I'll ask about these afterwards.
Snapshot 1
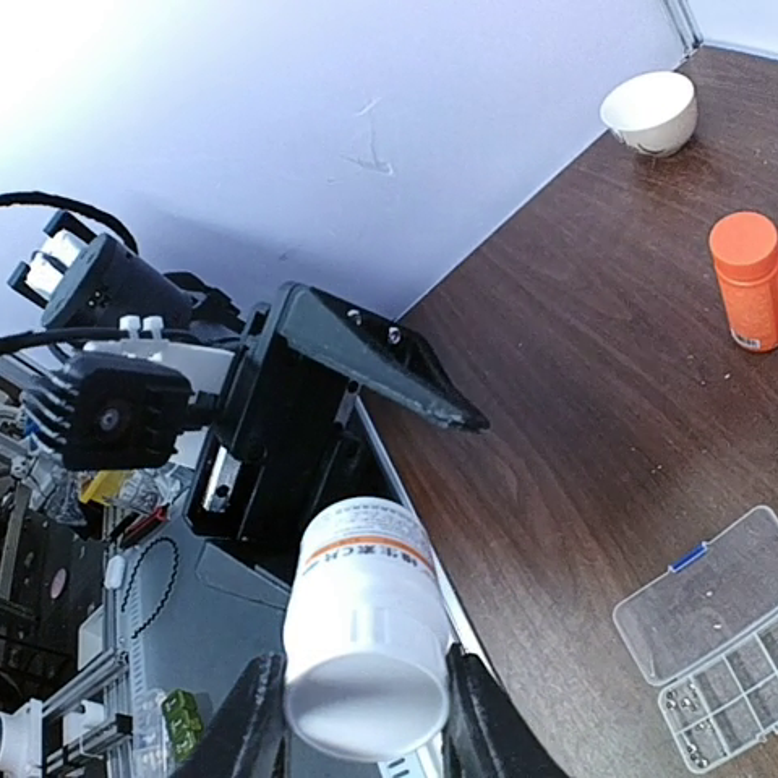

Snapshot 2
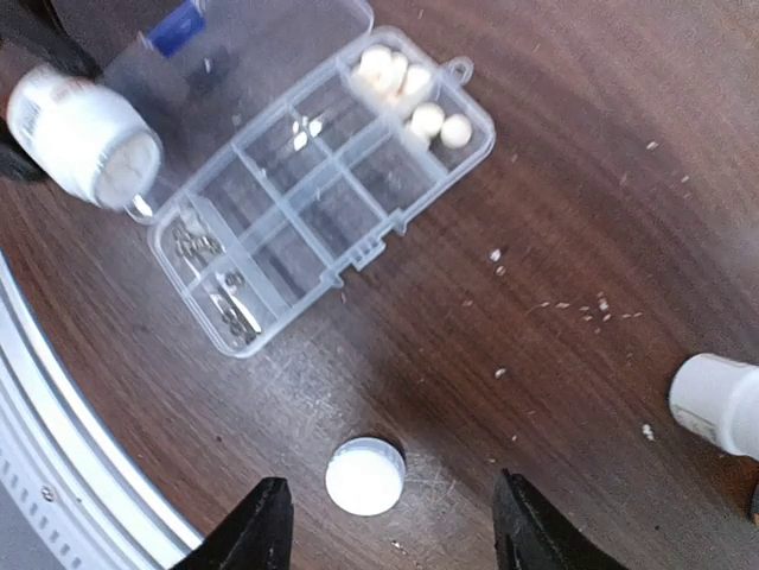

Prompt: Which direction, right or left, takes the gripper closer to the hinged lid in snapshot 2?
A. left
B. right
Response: A.

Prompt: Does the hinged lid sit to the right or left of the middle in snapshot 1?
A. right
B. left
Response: A.

